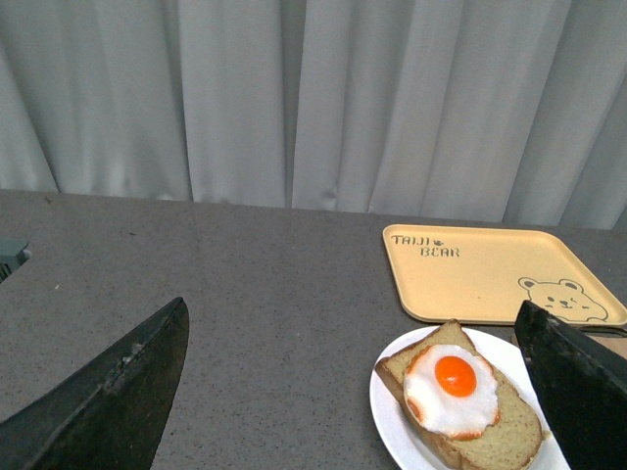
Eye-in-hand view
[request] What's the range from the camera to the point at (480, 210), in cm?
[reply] 72.3 centimeters.
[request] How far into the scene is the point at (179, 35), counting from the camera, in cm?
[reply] 57.4 centimeters.
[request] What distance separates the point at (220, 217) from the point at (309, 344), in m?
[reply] 0.328 meters.
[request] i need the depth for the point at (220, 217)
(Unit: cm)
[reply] 69.4 centimeters.
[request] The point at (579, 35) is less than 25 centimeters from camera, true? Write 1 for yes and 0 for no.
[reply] 0
